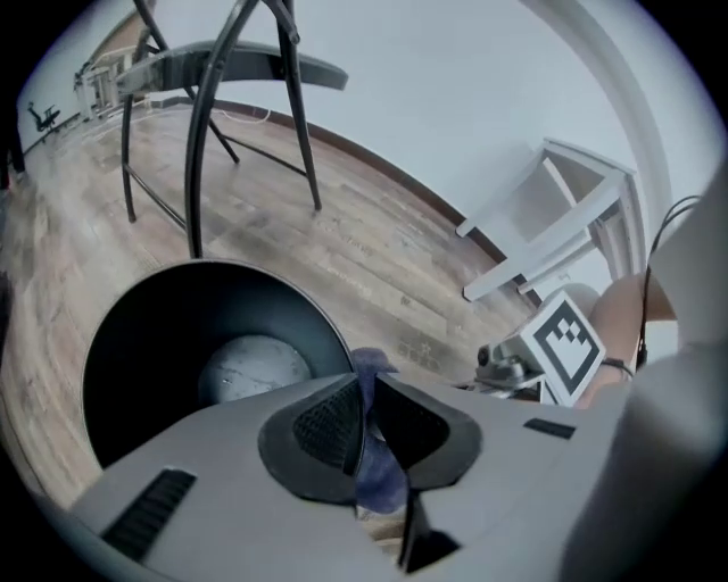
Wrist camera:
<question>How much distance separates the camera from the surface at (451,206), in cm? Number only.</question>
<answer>93.1</answer>
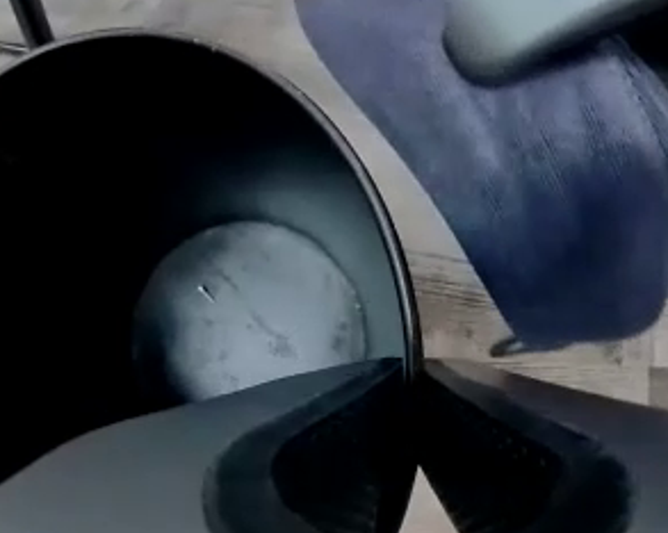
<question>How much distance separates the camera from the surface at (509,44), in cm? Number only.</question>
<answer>7.5</answer>
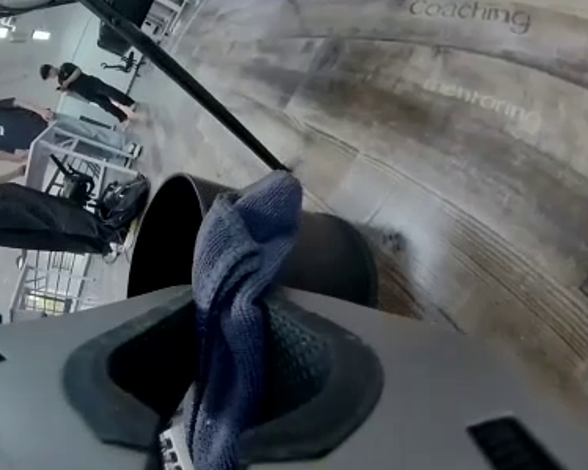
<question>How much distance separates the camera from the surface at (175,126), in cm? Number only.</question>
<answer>102.8</answer>
